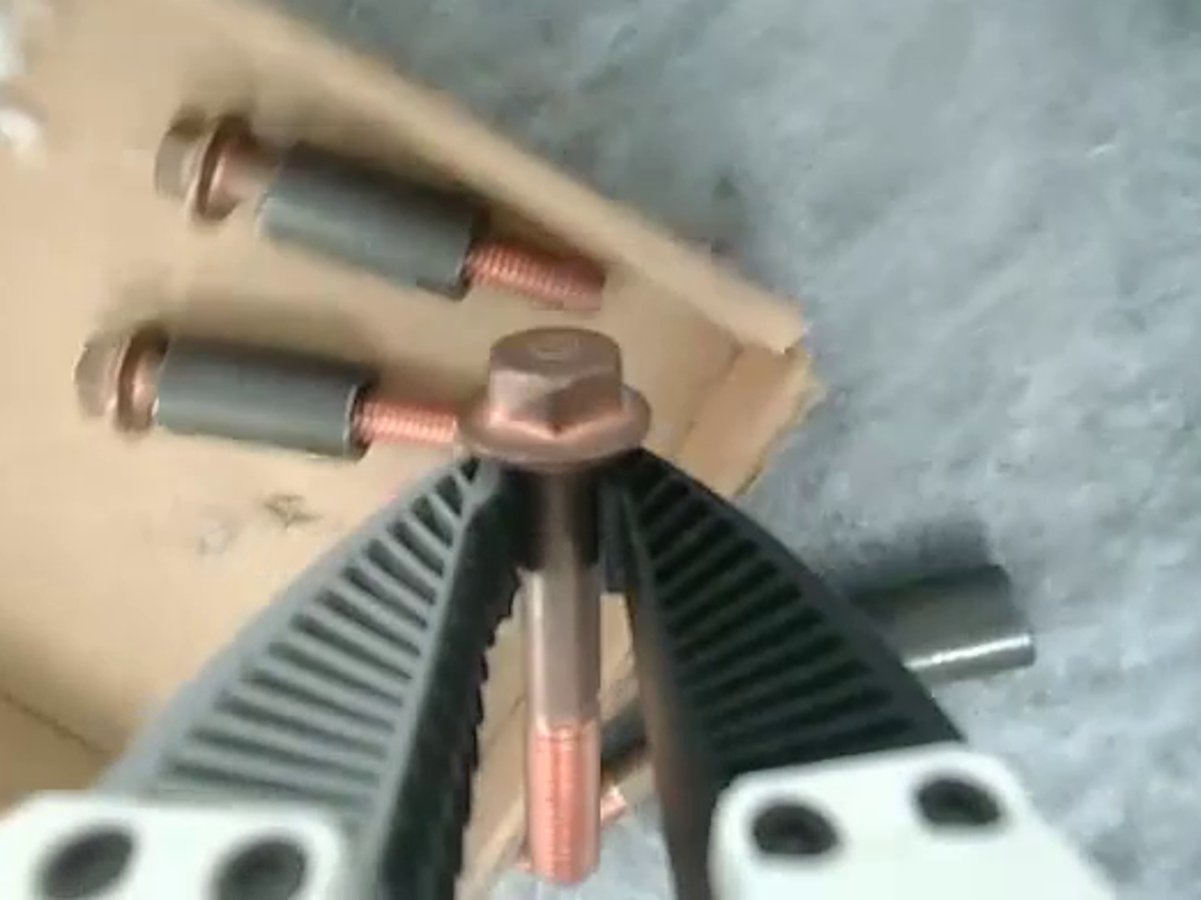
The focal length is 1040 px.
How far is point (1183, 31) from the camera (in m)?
0.168
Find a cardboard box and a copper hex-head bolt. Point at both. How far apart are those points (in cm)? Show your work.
Cardboard box: at (81, 565), depth ≈ 20.0 cm
Copper hex-head bolt: at (369, 219), depth ≈ 16.9 cm
Difference in the image plane ≈ 8.9 cm
Depth difference = 20.0 - 16.9 = 3.1 cm
Distance = √(difference in the image plane² + depth difference²) = √(8.9² + 3.1²) = 9.4 cm
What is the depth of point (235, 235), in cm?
18.6
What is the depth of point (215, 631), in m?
0.201
